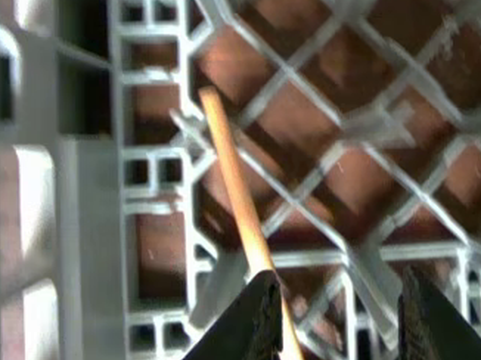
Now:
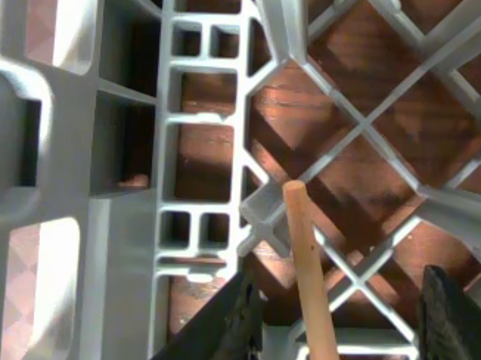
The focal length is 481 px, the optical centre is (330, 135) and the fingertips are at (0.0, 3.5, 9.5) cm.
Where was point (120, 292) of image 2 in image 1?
[92, 219]
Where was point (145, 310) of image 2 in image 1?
[116, 239]
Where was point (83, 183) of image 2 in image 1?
[52, 122]
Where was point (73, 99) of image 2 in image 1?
[38, 55]
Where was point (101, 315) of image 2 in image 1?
[77, 235]
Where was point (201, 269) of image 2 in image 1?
[162, 204]
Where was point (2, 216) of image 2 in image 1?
out of view
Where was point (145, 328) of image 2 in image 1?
[117, 253]
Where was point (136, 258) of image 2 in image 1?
[105, 196]
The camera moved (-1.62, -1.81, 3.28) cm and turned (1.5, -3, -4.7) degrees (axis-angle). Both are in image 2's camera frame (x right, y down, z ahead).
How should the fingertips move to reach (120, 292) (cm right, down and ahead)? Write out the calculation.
Same point in image 1: (92, 219)
Lens distortion: small
With the camera's turn undone = (92, 219) rotated by (-1.5, 3, 4.7) degrees = (115, 211)
Shift in y = 211 - 292 = -81 px
Pixels from centre = 211 - 135 = 76 px
Depth = (focal length * move down - pixels from centre * move ahead) / shift = (481 * (-1.81) - 76 * 3.28) / (-81) = (-870.61 - 249.28) / (-81) = -1119.89 / (-81) = 13.8 cm
Right of the camera = (x - centre x) * depth / focal length = (120 - 330) * 13.8 / 481 = -6.0 cm
Down from the camera = (y - centre y) * depth / focal length = (292 - 135) * 13.8 / 481 = 4.5 cm
From the fingertips = (right, down, depth) - fingertips = (-6.0, 4.5, 13.8) - (0.0, 3.5, 9.5) = (-6.0, 1.0, 4.3) cm
Between the fingers? no
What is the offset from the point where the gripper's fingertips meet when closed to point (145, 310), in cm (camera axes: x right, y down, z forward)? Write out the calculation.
Same point in image 1: (116, 239)
Lens distortion: small
With the camera's turn undone = (116, 239) rotated by (-1.5, 3, 4.7) degrees = (136, 233)
Shift in y = 233 - 310 = -77 px
Pixels from centre = 233 - 135 = 98 px
Depth = (focal length * move down - pixels from centre * move ahead) / shift = (481 * (-1.81) - 98 * 3.28) / (-77) = (-870.61 - 321.44) / (-77) = -1192.05 / (-77) = 15.5 cm
Right of the camera = (x - centre x) * depth / focal length = (145 - 330) * 15.5 / 481 = -6.0 cm
Down from the camera = (y - centre y) * depth / focal length = (310 - 135) * 15.5 / 481 = 5.6 cm
From the fingertips = (right, down, depth) - fingertips = (-6.0, 5.6, 15.5) - (0.0, 3.5, 9.5) = (-6.0, 2.1, 6.0) cm
Between the fingers? no
